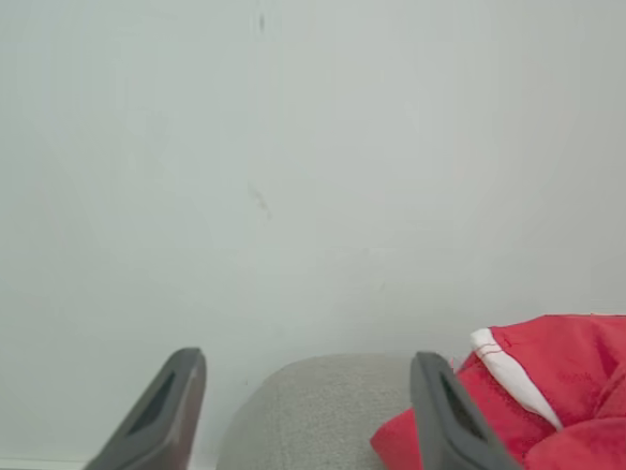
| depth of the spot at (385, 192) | 56.4 cm |
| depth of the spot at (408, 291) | 60.3 cm |
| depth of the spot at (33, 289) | 54.3 cm |
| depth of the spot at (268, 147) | 53.3 cm |
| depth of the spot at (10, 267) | 53.3 cm |
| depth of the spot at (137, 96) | 50.4 cm |
